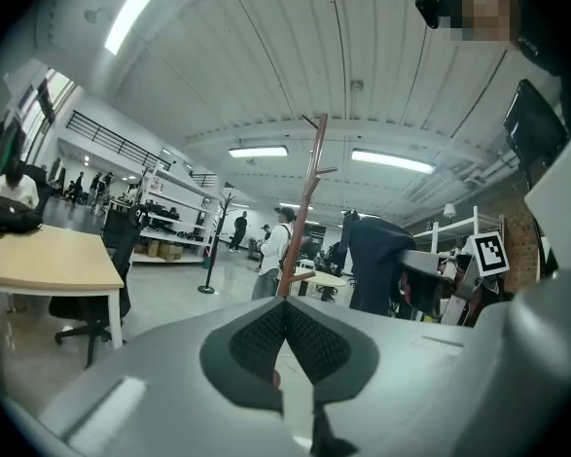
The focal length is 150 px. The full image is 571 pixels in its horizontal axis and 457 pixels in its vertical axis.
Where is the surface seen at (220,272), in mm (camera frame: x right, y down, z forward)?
(-1619, 1107, 3407)

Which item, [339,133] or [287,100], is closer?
[287,100]

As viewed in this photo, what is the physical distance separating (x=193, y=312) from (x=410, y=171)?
13.753 ft

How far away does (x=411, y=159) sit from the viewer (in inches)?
58.49

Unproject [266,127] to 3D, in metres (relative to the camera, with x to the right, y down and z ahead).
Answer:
(-0.304, -1.584, 2.030)

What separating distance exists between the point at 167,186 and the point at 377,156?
8237mm

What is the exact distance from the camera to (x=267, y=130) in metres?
2.021

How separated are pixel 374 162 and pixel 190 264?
4.639 metres

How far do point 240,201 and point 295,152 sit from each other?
12.498 ft

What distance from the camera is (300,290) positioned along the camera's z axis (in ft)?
6.815

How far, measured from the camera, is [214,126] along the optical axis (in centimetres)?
228.6

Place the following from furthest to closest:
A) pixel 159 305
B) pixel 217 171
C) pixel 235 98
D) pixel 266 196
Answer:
pixel 266 196
pixel 217 171
pixel 235 98
pixel 159 305

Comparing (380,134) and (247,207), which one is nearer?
(380,134)

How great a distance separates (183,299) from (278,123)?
2982mm

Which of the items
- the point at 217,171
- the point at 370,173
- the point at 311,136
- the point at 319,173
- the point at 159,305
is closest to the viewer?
the point at 319,173

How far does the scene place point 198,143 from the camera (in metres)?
2.582

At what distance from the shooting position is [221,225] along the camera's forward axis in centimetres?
237.5

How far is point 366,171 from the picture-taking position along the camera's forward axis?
8.874 ft

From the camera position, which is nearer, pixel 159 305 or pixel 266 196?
pixel 159 305

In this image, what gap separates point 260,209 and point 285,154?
3.733 m

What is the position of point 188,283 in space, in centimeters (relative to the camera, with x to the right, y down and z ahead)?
(-175.8, 100.3, 229.4)

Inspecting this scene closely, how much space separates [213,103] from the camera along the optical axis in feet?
5.586

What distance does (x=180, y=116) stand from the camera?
6.467 ft
